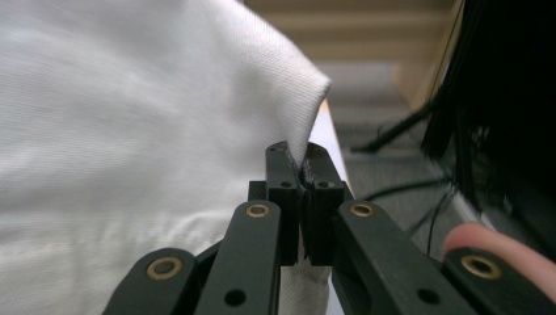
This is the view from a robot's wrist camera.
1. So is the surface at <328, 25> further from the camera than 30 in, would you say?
Yes
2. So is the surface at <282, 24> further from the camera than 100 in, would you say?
No
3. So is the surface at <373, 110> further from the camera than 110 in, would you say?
No
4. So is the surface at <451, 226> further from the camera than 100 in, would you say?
No
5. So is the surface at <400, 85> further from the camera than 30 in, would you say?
Yes
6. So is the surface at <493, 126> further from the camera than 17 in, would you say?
Yes
